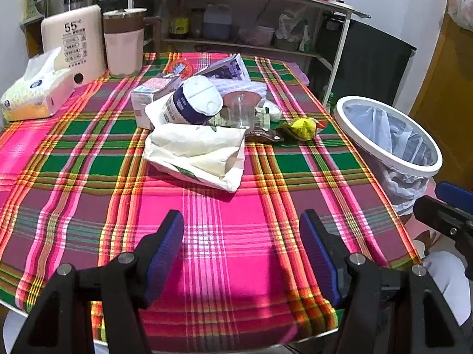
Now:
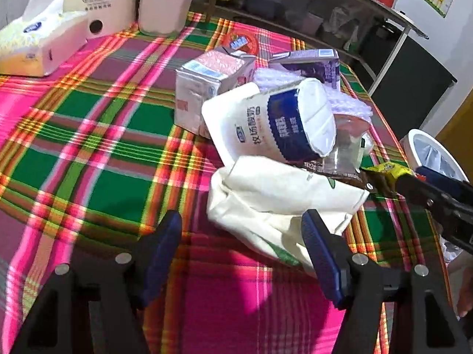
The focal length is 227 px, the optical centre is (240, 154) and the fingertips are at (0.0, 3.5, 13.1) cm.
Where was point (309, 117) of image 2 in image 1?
[192, 95]
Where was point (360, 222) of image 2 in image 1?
[269, 161]
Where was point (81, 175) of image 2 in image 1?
[84, 160]
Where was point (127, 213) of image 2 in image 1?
[111, 172]
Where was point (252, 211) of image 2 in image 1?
[172, 155]
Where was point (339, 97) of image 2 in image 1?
[239, 84]
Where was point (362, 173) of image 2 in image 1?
[272, 131]
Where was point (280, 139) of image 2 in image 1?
[181, 111]
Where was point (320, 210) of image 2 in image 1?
[211, 144]
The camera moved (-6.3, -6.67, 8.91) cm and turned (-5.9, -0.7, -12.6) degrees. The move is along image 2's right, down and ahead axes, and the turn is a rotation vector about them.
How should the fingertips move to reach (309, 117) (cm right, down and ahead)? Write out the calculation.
In image 1: (192, 95)
Lens distortion: small
With the camera's turn undone = (192, 95) rotated by (5.9, 0.7, 12.6) degrees = (210, 60)
Disparity in x = 210 − 309 = -99 px
Pixels from centre = 210 − 240 = -30 px
Depth = (focal length × move right − pixels from centre × move ahead) / disparity = (227 × (-6.3) − (-30) × 8.91) / (-99) = (-1430.1 − (-267.3)) / (-99) = -1162.8 / (-99) = 11.7 cm
Right of the camera ≈ 3.7 cm
Down from the camera ≈ -2.0 cm
Offset = (right, down, depth) − fingertips = (3.7, -2.0, 11.7) − (0.0, 3.5, 13.1) = (3.7, -5.5, -1.4) cm
Would closing now pinch that exact spot? no
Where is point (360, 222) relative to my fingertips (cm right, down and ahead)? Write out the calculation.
In image 1: (269, 161)
Lens distortion: too large to triangulate
Estimated depth ≈ 16.2 cm
Right of the camera ≈ 9.9 cm
Down from the camera ≈ 5.6 cm
Offset = (right, down, depth) − fingertips = (9.9, 5.6, 16.2) − (0.0, 3.5, 13.1) = (9.9, 2.1, 3.1) cm
Would closing now pinch that exact spot? no
